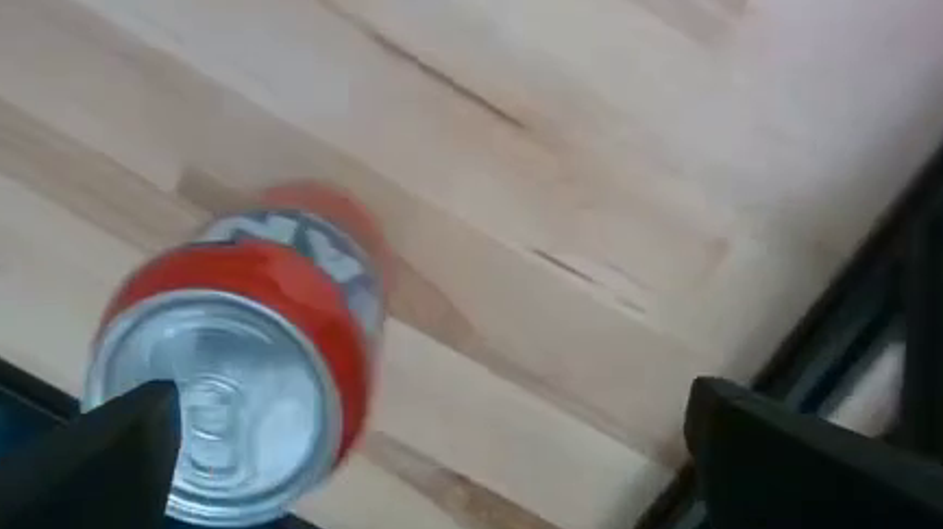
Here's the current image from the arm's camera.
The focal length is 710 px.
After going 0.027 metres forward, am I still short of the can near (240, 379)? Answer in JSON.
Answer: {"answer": true}
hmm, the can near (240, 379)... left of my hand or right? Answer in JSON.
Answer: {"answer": "left"}
